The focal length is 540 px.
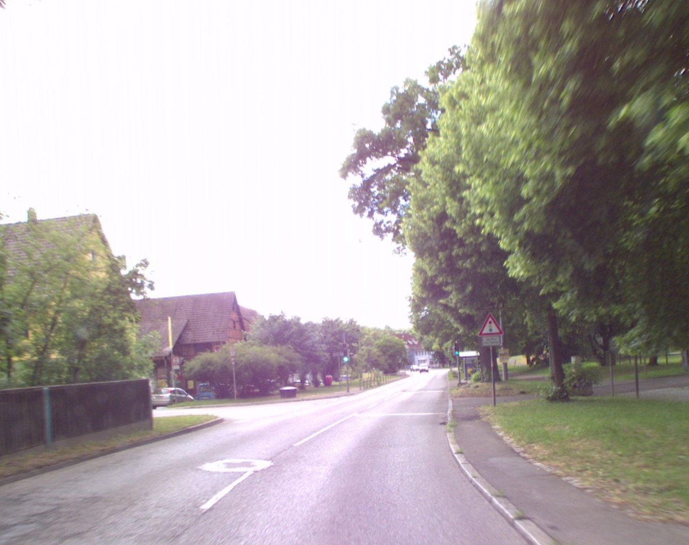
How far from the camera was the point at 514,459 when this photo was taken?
8.30 meters

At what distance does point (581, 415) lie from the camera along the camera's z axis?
12.9 meters

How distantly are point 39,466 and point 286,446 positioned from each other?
476cm

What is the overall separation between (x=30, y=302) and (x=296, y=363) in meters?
28.4

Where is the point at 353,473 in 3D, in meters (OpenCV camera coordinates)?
(0.12, 2.99, 7.80)

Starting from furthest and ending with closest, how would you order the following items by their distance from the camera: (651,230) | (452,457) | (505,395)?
(505,395) > (452,457) > (651,230)

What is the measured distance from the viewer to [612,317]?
357 inches

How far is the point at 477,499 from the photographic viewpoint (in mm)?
6199

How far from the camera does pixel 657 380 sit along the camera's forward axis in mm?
25049

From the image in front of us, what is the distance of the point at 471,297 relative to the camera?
49.0ft

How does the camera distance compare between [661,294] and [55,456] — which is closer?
[55,456]

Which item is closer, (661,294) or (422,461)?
(422,461)

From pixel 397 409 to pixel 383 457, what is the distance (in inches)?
497

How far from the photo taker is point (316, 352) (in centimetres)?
4411

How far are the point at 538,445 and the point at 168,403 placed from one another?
30426mm

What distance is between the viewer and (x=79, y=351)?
15.8 metres

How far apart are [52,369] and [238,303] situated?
46.7m

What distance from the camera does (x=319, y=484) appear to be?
7019mm

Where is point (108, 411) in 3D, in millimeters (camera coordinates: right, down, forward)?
(-5012, 2881, 10898)

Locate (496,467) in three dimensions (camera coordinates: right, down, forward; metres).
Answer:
(2.23, 2.83, 7.71)

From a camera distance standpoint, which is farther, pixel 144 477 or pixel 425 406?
pixel 425 406

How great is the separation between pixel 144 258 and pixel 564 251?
12737mm

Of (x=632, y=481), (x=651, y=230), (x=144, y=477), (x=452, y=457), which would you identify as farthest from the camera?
(x=452, y=457)
